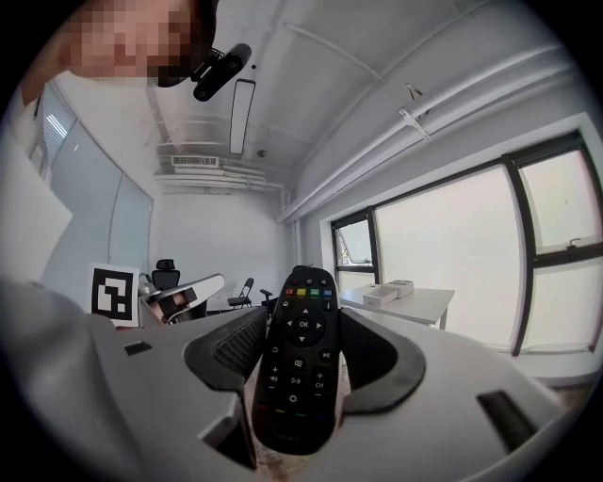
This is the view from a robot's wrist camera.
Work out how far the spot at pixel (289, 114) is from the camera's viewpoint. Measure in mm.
1746 millimeters
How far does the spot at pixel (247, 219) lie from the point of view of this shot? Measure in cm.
299.3 centimeters
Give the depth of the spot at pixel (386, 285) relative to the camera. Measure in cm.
106.7 centimeters
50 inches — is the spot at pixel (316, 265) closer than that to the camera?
no
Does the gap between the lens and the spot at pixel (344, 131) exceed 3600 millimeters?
no
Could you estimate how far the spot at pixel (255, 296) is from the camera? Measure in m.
2.842 meters
